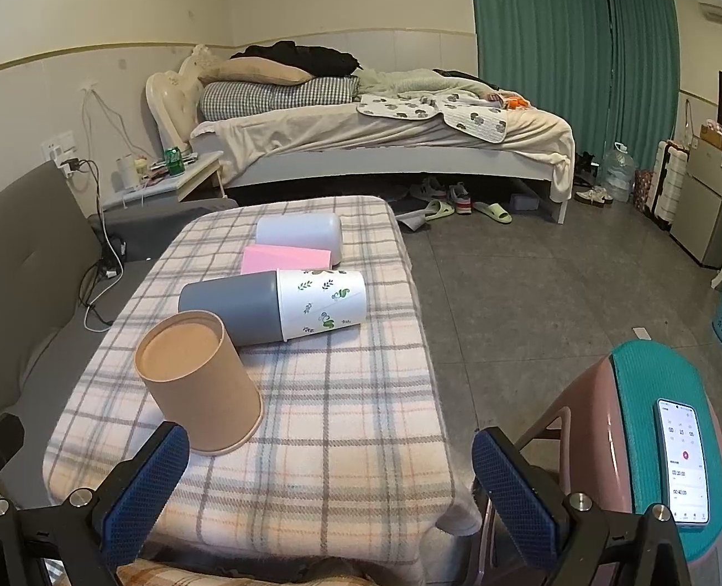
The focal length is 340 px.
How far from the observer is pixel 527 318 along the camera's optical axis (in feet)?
3.612

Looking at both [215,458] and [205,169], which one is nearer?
[215,458]

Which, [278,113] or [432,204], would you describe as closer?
[278,113]

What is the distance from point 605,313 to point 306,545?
1.370 meters

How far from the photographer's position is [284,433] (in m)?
0.251

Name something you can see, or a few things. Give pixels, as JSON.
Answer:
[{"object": "phone", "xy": [683, 460]}]

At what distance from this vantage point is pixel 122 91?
1075mm

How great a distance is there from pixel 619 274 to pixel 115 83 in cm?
250.1

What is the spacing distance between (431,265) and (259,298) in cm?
114.8

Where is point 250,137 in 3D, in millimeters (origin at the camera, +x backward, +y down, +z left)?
(-1487, -774, 519)

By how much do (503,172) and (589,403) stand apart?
1.481 meters

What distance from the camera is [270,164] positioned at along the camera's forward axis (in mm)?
1543

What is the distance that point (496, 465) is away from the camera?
0.086m

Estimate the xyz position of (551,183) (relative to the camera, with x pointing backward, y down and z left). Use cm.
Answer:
(-156.2, -60.6, -102.5)

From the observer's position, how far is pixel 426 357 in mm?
312

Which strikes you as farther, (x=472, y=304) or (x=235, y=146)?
(x=235, y=146)

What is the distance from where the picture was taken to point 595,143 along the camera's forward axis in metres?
2.729

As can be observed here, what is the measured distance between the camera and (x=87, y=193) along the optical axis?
0.966 meters
